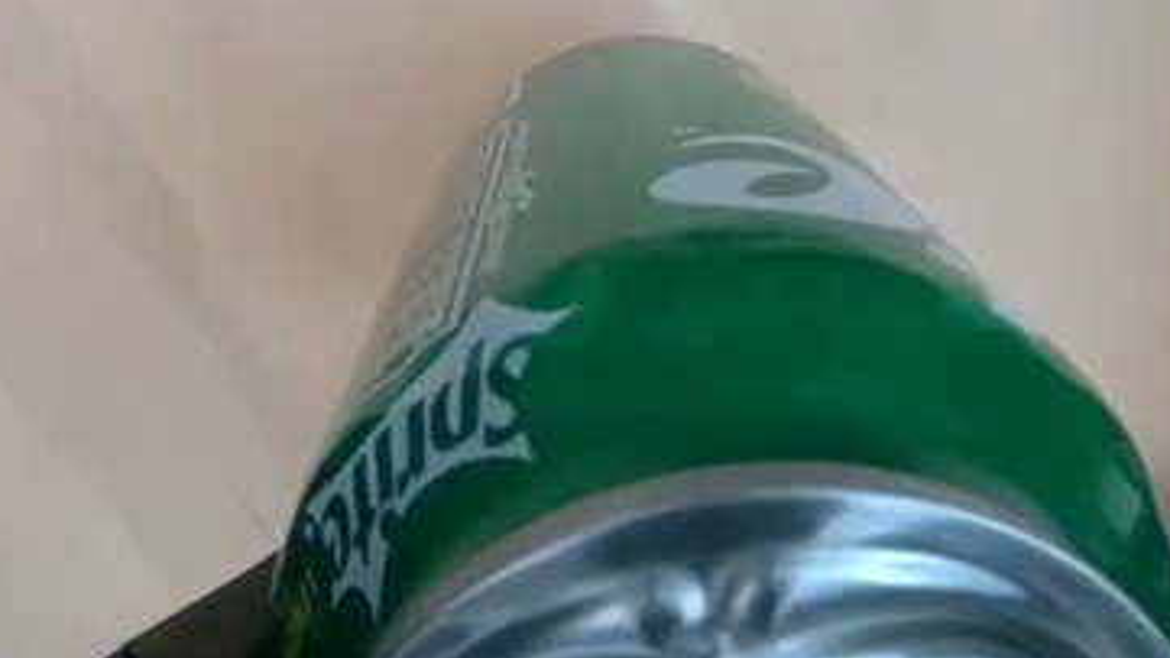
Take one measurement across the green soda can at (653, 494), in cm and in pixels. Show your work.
Real span ≈ 5.6 cm
Endpoints: (303, 494), (1152, 494)
Span in pixels = 1152 - 303 = 849 px
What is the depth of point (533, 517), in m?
0.059
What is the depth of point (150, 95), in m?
0.184
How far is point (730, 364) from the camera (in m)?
0.061
